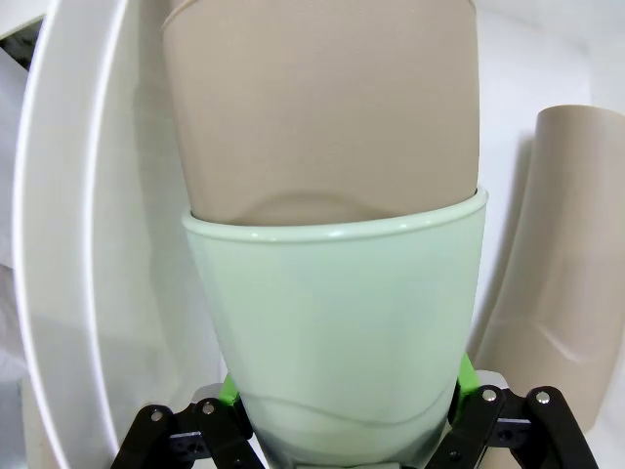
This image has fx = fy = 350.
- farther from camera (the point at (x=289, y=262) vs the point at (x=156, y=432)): the point at (x=156, y=432)
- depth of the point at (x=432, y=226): 65 millimetres
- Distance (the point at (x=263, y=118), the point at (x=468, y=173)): 44 millimetres
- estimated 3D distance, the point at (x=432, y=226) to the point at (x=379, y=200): 11 millimetres
